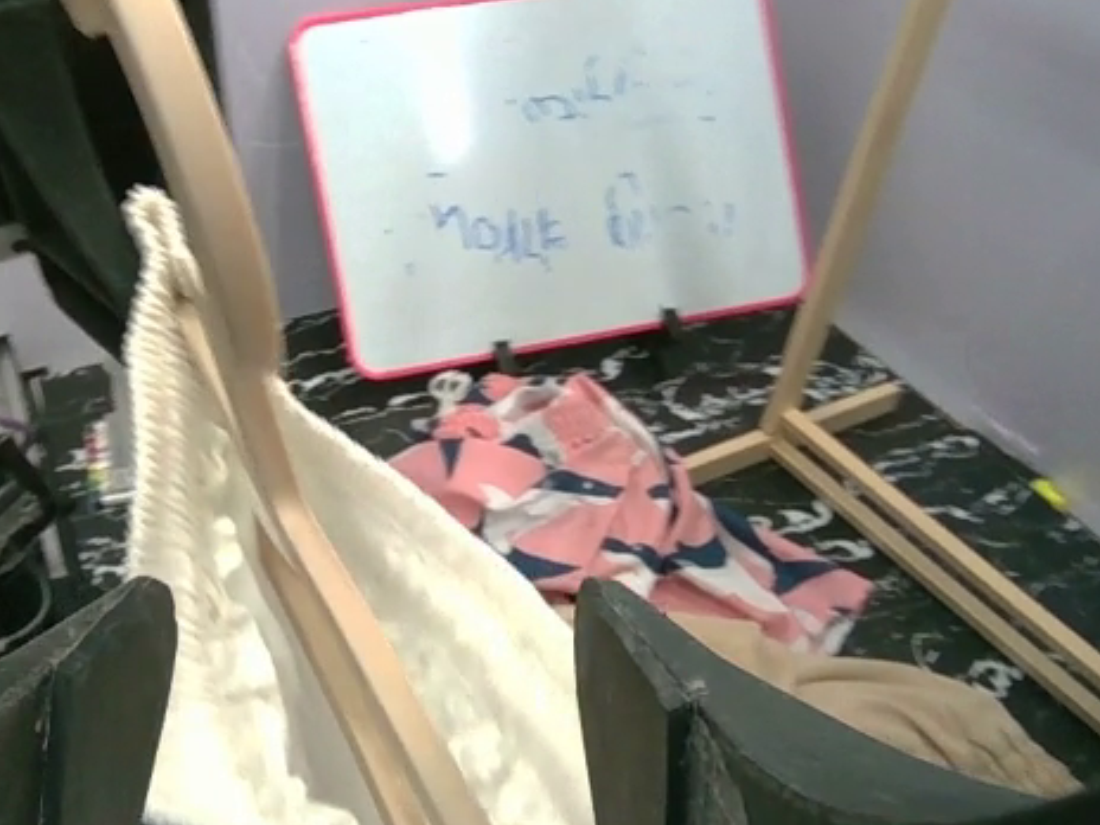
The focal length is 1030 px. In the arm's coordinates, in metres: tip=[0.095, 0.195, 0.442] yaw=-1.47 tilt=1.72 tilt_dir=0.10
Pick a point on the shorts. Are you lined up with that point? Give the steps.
Shorts: pixel (197, 515)
Where the gripper would land, going straight down: below the image
Gap right in the image ≈ -0.044 m
Gap up in the image ≈ 0.074 m
Image right, in the arm's axes = (cos(yaw), sin(yaw)) = (cos(-1.47), sin(-1.47)) = (0.101, -0.995)
Image up, in the arm's axes = (-sin(yaw), cos(yaw)) = (0.995, 0.101)
Move = gap right * image right + gap up * image up = -0.044 * (0.101, -0.995) + 0.074 * (0.995, 0.101) = (0.069, 0.051) m
Target = tip + move = (0.095, 0.195) + (0.069, 0.051) = (0.164, 0.246) m
Distance to move = sqrt(0.069^2 + 0.051^2) = 0.086 m
Lined up (within 0.02 m)? 0.086 >= 0.02, so no
